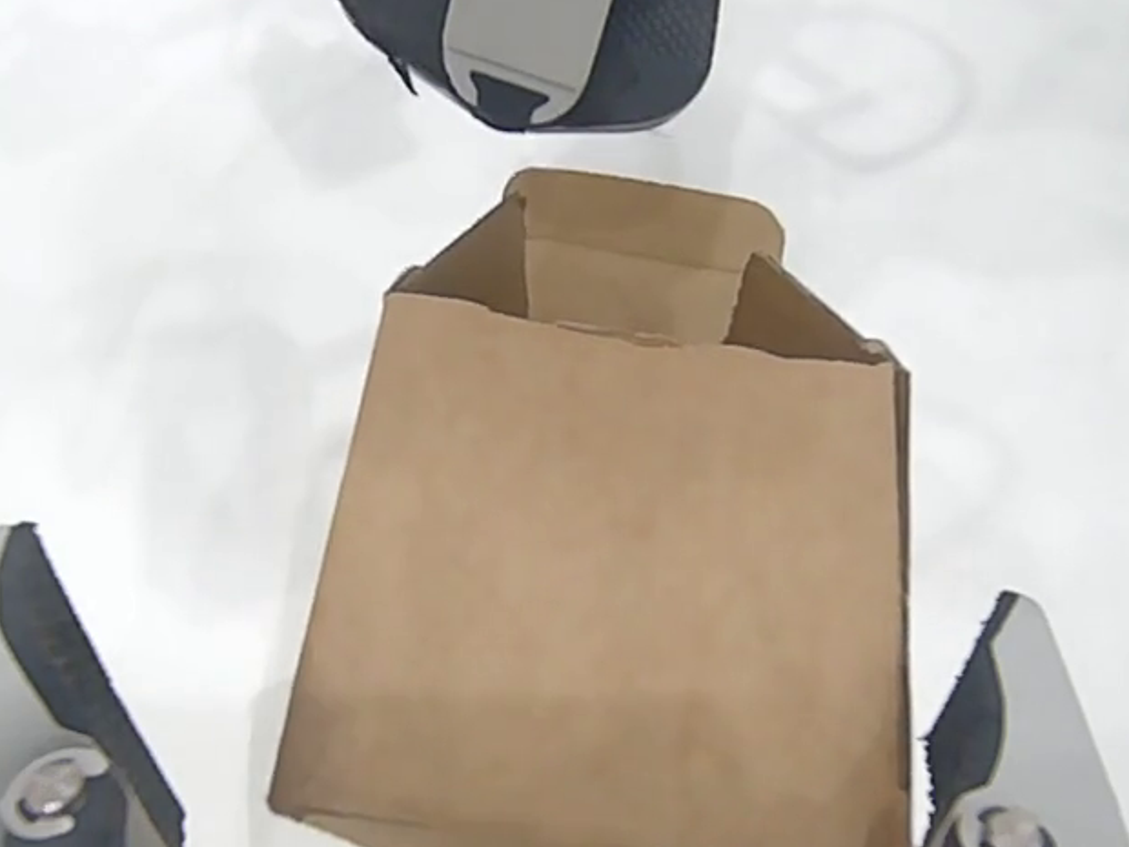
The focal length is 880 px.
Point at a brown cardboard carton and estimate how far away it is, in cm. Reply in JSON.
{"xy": [612, 529], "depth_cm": 11.9}
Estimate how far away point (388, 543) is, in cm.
11.9
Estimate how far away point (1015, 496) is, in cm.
22.1
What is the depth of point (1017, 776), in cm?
9.2
